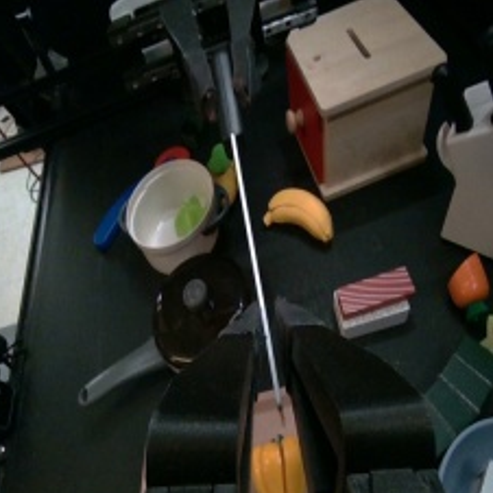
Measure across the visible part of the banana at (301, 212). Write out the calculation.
True span ≈ 8.2 cm
Opposite edges: (268, 202), (333, 222)
Span in the image = √((333 - 268)² + (222 - 202)²) = 68 px
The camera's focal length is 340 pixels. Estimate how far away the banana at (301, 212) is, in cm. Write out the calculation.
Depth = focal length · true span / span in the image = 340 · 8.2 / 68 = 41.0 cm
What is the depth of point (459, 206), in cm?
34.9
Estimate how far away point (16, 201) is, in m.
1.794
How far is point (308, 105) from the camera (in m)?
0.408
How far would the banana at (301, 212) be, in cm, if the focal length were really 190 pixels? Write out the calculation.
Depth = focal length · true span / span in the image = 190 · 8.2 / 68 = 22.9 cm
